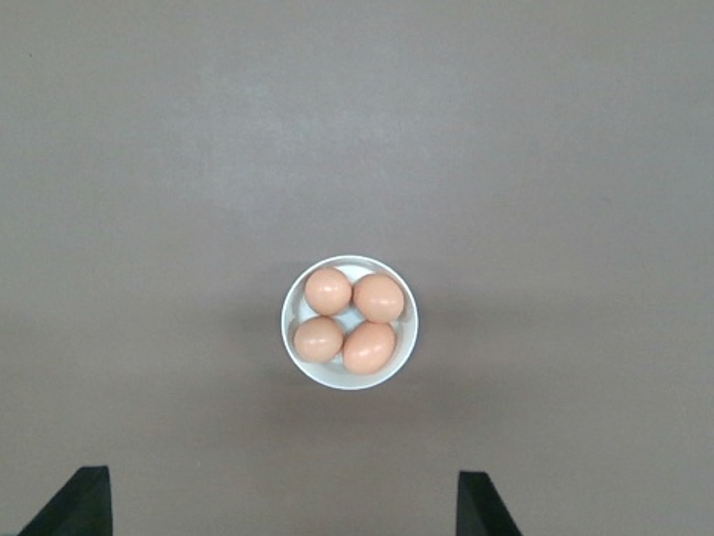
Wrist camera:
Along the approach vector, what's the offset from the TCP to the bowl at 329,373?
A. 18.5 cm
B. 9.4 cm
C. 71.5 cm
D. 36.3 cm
D
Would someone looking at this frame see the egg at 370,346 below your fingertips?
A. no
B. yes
A
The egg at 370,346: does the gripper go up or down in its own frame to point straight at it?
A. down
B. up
A
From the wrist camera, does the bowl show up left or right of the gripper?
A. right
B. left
A
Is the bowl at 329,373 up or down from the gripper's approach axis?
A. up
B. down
B
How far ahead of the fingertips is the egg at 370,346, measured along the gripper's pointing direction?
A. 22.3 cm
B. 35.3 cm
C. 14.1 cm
B
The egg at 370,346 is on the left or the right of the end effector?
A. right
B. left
A
